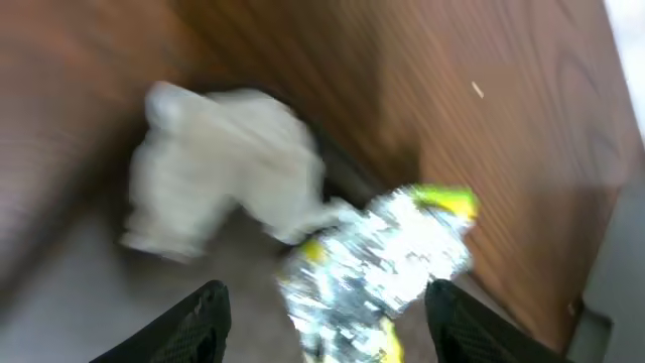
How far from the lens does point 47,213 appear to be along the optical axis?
0.102 m

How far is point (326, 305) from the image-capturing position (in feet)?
0.487

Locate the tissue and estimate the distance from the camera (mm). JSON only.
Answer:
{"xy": [218, 165], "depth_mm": 102}

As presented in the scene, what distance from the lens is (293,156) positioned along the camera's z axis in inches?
4.54

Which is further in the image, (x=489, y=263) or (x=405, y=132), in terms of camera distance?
(x=489, y=263)

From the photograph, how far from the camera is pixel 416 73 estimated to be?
0.187 meters

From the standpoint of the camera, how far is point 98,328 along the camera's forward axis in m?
0.112

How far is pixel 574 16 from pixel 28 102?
38.2 centimetres

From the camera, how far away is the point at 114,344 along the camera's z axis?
0.379ft

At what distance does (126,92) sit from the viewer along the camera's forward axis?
110 millimetres

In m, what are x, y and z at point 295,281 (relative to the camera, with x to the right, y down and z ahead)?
(-0.013, 0.043, 0.141)

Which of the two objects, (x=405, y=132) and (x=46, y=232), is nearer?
(x=46, y=232)

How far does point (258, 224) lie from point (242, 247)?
0.012 m

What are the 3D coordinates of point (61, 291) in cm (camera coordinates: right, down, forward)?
(-8.6, 3.6, 10.5)

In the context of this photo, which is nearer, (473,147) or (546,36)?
(473,147)

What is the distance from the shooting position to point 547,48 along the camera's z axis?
0.266 m

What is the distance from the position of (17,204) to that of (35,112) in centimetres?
2.8

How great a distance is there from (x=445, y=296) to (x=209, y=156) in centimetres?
7.9
